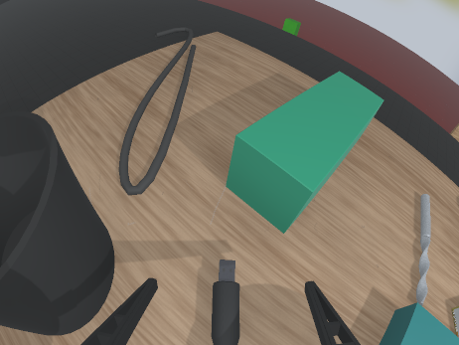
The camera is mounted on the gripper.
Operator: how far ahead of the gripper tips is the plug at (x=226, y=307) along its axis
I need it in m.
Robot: 0.006 m
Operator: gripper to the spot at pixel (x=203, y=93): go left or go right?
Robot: left
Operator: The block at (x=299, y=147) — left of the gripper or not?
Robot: no
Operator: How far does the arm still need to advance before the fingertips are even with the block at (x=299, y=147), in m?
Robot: 0.042 m
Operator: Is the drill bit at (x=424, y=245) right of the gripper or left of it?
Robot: right
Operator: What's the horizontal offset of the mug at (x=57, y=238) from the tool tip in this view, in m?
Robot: 0.053 m left
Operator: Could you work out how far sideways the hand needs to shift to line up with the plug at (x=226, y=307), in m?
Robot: 0.003 m left
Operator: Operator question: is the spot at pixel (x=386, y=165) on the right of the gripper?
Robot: yes
